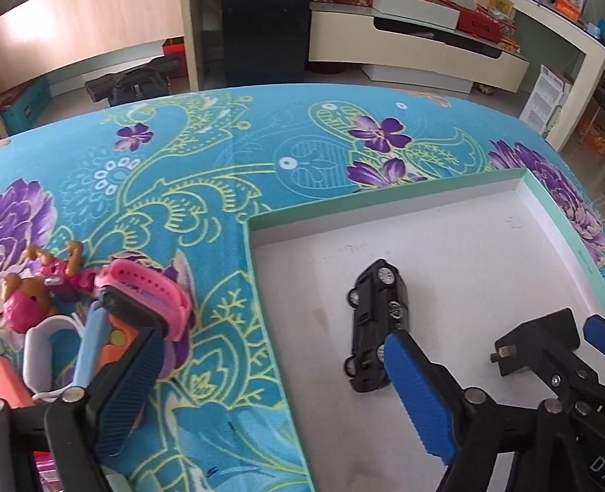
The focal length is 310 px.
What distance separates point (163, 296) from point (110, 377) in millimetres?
113

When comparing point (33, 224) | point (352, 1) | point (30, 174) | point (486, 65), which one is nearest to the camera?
point (33, 224)

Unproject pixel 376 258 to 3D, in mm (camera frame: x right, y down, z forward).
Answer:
(52, 9, 212)

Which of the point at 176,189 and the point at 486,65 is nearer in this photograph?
the point at 176,189

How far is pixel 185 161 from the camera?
247 millimetres

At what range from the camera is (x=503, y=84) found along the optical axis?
4.359 ft

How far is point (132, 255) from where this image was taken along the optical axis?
19.9cm

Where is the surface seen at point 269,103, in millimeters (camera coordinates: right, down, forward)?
(-32, -151, 302)

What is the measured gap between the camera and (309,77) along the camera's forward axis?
4.030 feet

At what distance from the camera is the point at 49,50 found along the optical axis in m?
0.804

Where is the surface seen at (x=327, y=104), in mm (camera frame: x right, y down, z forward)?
(29, -152, 310)

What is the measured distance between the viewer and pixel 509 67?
48.03 inches

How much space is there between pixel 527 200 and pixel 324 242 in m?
0.235

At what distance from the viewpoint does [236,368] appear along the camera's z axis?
0.164 m

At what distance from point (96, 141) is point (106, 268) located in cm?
18.8

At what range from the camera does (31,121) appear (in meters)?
0.966

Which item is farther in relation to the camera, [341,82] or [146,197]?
[341,82]

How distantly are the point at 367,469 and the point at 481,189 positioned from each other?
245 millimetres

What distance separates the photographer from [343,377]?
0.164 meters

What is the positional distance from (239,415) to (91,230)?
0.178m

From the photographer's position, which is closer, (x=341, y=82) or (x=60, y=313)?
(x=60, y=313)

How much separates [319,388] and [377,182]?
17.4 cm

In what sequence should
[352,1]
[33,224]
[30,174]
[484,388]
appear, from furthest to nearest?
[352,1]
[30,174]
[33,224]
[484,388]
